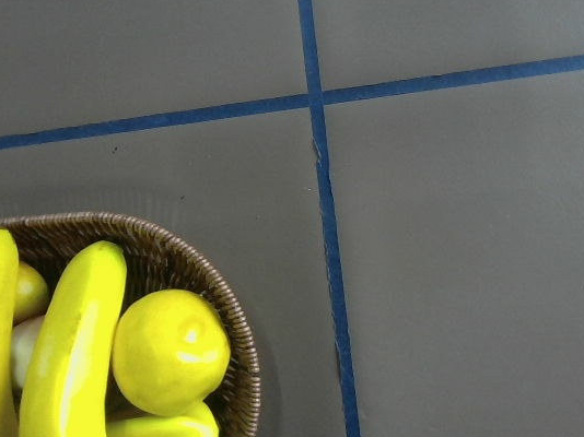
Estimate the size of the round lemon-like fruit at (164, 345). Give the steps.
Physical size ≈ 7.3 cm
Edge pixels: (137, 302), (199, 401)
Size in the image = √((199 − 137)² + (401 − 302)²) = 117 px
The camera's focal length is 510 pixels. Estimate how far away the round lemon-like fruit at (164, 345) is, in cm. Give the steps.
Depth = focal length × physical size ÷ size in the image = 510 × 7.3 ÷ 117 = 31.8 cm
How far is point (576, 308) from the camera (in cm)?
34.8
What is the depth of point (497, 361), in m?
0.35
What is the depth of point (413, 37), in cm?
36.0
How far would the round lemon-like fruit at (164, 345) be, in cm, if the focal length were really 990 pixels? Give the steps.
Depth = focal length × physical size ÷ size in the image = 990 × 7.3 ÷ 117 = 61.8 cm
